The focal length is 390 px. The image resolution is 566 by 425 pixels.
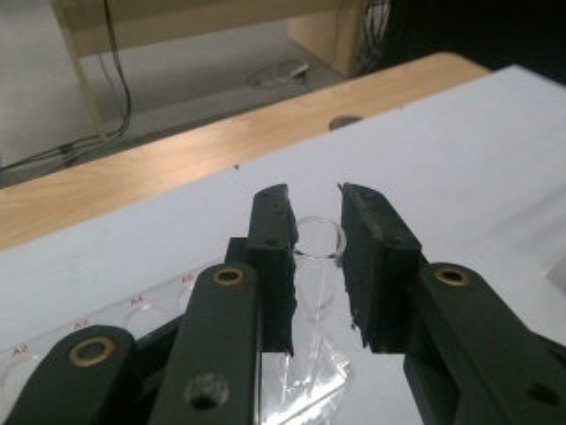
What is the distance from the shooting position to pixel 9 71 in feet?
6.220

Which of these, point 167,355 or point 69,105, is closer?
point 167,355

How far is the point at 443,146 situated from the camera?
0.374 metres

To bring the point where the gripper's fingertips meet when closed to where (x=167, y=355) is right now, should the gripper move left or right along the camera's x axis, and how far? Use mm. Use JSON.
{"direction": "left", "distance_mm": 29}

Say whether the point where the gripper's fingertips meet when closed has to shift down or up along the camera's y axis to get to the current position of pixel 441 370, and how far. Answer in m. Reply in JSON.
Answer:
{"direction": "down", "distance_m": 0.027}

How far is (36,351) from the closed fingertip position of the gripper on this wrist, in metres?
0.129

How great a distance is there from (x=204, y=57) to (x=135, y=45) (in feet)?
2.572

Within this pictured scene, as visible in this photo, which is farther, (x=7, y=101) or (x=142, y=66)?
(x=142, y=66)

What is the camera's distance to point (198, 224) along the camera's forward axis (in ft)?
0.976

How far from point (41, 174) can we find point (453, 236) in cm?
147.4

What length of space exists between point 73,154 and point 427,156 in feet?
4.741

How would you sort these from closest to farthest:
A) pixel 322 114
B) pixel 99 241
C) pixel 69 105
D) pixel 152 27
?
1. pixel 99 241
2. pixel 322 114
3. pixel 152 27
4. pixel 69 105

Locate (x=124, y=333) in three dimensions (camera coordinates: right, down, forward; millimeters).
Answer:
(-26, 20, 61)

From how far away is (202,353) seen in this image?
54mm

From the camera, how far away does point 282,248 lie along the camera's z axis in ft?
0.265

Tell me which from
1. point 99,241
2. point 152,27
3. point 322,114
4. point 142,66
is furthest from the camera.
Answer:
point 142,66

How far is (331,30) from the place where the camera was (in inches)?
71.64

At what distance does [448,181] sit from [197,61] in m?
1.933

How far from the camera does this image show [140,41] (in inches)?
51.38

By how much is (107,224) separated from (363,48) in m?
1.720

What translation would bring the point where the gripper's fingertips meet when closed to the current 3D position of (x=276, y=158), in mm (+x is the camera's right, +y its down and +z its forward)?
(-14, -52, 244)

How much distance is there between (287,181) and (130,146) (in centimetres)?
131.9

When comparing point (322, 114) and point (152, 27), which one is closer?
point (322, 114)

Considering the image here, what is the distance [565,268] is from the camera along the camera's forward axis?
0.256m

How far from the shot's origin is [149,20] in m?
1.268

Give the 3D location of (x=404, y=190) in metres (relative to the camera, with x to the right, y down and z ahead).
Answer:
(0.103, -0.019, 0.330)

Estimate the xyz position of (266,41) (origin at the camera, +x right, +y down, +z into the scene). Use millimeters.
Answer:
(-97, -980, 2200)
